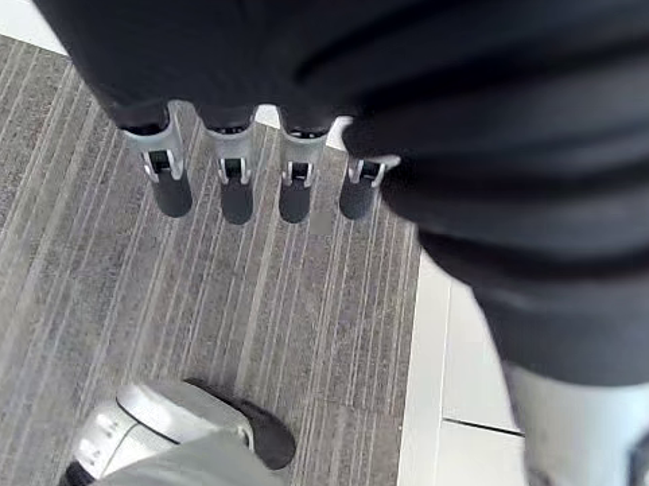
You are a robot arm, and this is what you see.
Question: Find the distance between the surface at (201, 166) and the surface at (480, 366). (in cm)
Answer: 47.7 cm

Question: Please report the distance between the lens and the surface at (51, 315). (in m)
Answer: Roughly 0.514 m from the viewpoint.

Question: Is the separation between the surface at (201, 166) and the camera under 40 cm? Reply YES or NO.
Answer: NO

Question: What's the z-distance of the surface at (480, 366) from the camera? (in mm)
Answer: It's about 522 mm away.

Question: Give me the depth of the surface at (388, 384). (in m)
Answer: Its depth is about 0.655 m.

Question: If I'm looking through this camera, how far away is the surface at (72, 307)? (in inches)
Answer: 20.6 in.

